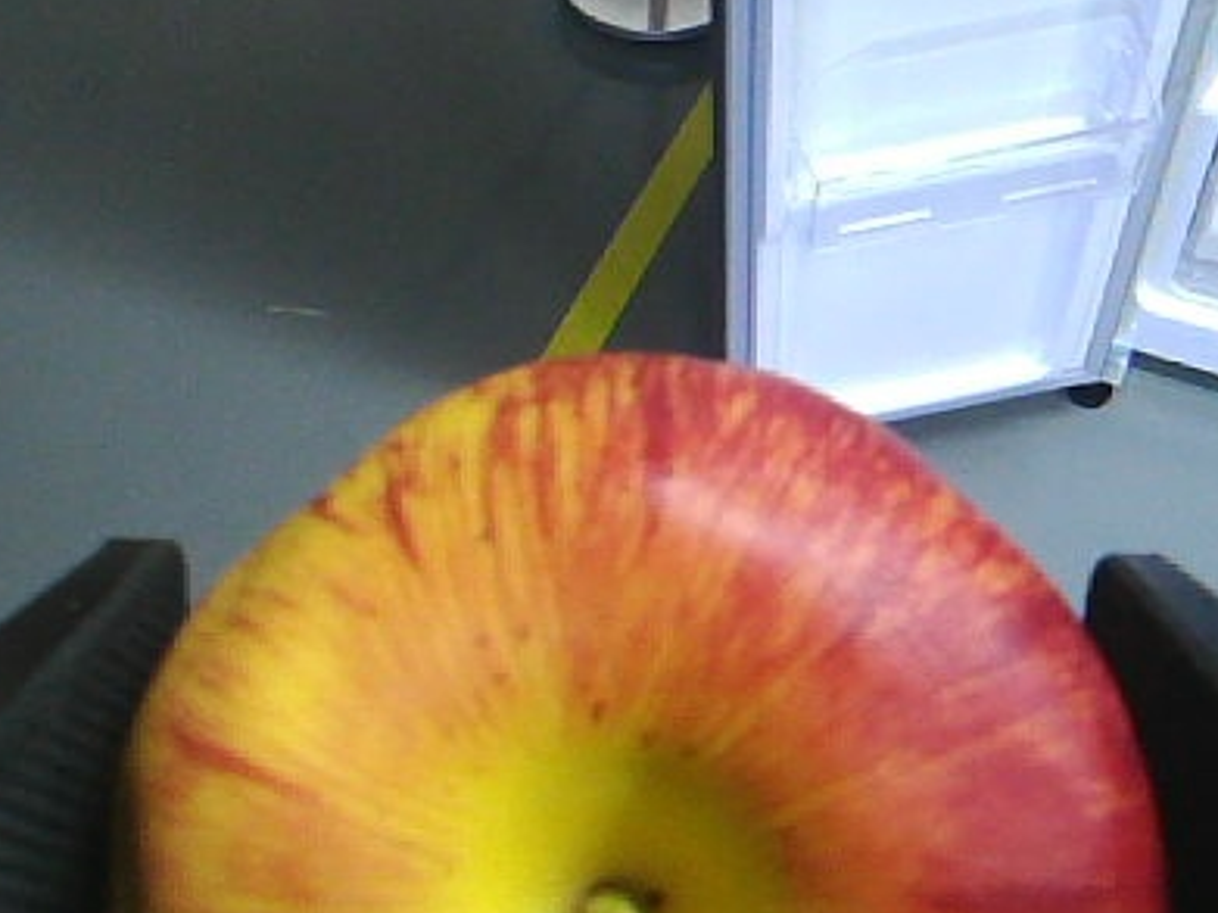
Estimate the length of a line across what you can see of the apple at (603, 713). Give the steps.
Physical size ≈ 6.1 cm
Opposite edges: (141, 713), (1122, 713)
Apparent size = 1122 − 141 = 981 px
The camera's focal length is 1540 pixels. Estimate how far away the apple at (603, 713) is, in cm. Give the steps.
Distance from the camera = focal length × physical size / apparent size = 1540 × 6.1 / 981 = 9.6 cm
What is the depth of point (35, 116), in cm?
193.4
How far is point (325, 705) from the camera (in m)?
0.091
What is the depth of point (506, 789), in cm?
9.2
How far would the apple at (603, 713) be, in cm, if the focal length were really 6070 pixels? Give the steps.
Distance from the camera = focal length × physical size / apparent size = 6070 × 6.1 / 981 = 37.7 cm
